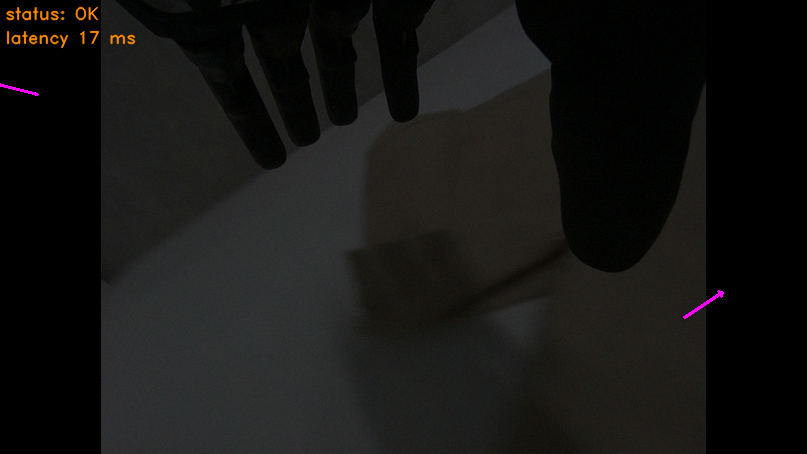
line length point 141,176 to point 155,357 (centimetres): 35
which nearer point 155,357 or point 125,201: point 155,357
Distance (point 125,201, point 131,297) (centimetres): 17
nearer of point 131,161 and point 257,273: point 257,273
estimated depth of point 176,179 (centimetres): 61
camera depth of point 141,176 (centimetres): 58
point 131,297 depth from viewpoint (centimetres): 52
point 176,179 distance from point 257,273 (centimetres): 32
